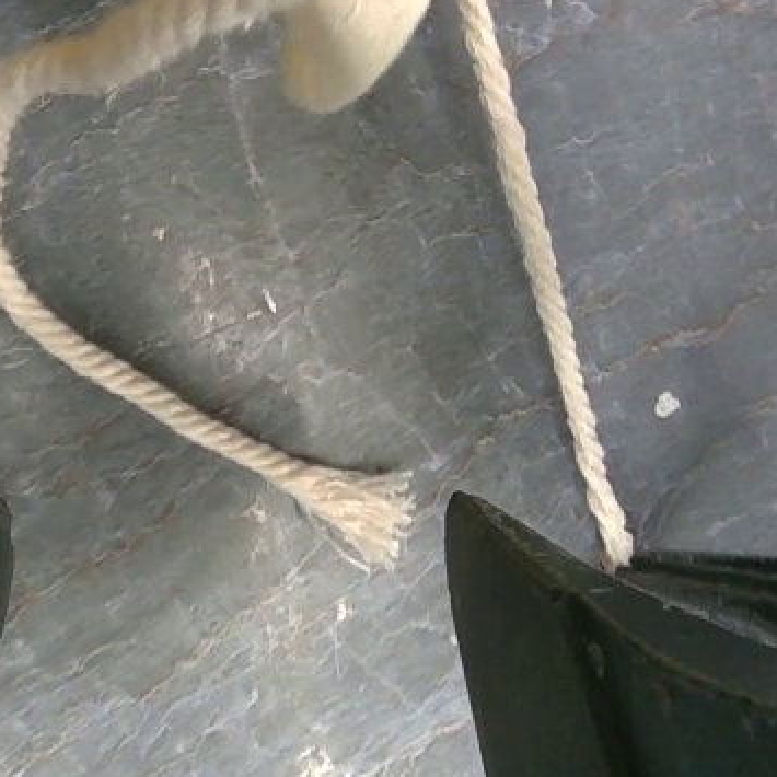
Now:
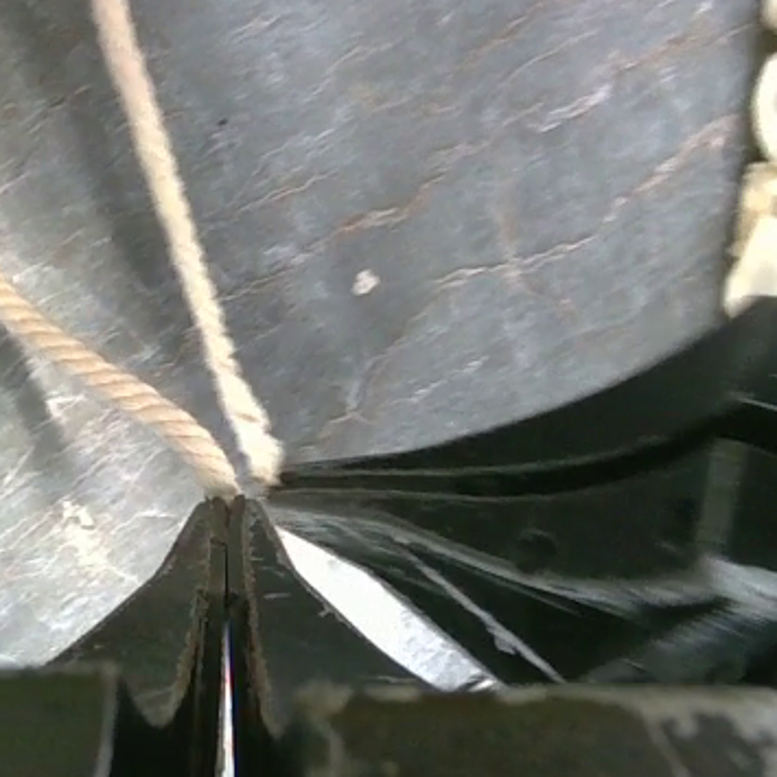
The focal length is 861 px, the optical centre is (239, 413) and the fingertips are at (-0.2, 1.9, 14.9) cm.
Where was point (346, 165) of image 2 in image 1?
[657, 283]
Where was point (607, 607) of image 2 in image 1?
out of view
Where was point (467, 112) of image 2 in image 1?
out of view
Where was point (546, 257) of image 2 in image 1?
out of view
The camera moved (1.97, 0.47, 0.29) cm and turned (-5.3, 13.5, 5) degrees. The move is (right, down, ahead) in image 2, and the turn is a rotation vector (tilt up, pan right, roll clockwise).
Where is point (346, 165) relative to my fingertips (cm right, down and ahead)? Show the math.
Same point in image 1: (657, 283)
Lens distortion: small
Without the rotation = (657, 283) rotated by (5.3, -13.5, -5) degrees = (419, 188)
Parallax in x = 419 - 346 = 73 px
Pixels from centre = 419 - 239 = 180 px
Depth = (focal length * move right - pixels from centre * move ahead) / parallax = (861 * 1.97 - 180 * 0.29) / 73 = (1696.17 - 52.2) / 73 = 1643.97 / 73 = 22.5 cm
Right of the camera = (x - centre x) * depth / focal length = (346 - 239) * 22.5 / 861 = 2.8 cm
Down from the camera = (y - centre y) * depth / focal length = (165 - 413) * 22.5 / 861 = -6.5 cm
Offset = (right, down, depth) - fingertips = (2.8, -6.5, 22.5) - (-0.2, 1.9, 14.9) = (3.0, -8.4, 7.6) cm
Between the fingers? no
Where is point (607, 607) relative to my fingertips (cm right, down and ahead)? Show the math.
Same point in image 1: out of view, so can't triangulate
Estimated depth ≈ 14.7 cm
Right of the camera = (x - centre x) * depth / focal length = (607 - 239) * 14.7 / 861 = 6.3 cm
Down from the camera = (y - centre y) * depth / focal length = (607 - 413) * 14.7 / 861 = 3.3 cm
Offset = (right, down, depth) - fingertips = (6.3, 3.3, 14.7) - (-0.2, 1.9, 14.9) = (6.5, 1.4, -0.2) cm
Between the fingers? no
